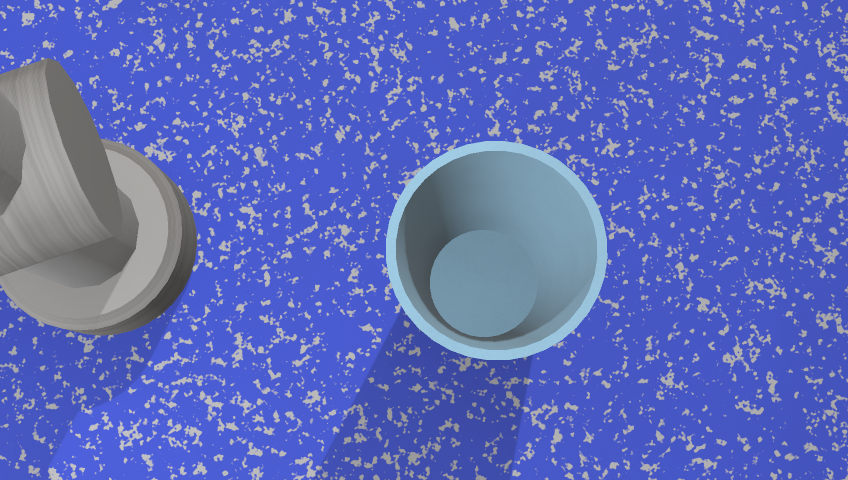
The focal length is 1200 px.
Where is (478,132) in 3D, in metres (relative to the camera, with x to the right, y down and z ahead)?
(0.021, -0.041, 0.458)

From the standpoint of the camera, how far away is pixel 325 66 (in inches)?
18.19

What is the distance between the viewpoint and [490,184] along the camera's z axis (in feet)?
1.29

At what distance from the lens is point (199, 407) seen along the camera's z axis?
44.3cm

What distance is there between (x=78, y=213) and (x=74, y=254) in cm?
5.6

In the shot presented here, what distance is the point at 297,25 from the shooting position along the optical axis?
0.46 metres

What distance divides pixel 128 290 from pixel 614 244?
179 millimetres

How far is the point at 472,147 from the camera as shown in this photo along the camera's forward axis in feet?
1.18

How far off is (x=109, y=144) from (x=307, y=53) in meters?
0.09

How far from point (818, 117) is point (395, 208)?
0.19m

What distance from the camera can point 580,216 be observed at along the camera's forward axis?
0.37 meters

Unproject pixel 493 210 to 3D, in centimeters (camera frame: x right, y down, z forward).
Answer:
(2.5, -1.0, 42.2)

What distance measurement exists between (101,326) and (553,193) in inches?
6.47

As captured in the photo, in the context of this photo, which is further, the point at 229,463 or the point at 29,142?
the point at 229,463

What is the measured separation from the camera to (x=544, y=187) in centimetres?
37.8

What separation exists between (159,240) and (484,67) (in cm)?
14.1

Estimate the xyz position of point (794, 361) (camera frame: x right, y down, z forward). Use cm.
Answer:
(13.8, 4.5, 44.4)

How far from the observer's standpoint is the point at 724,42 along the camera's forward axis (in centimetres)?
46.2

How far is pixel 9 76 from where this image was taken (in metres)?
0.32

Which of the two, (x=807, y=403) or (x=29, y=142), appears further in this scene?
(x=807, y=403)
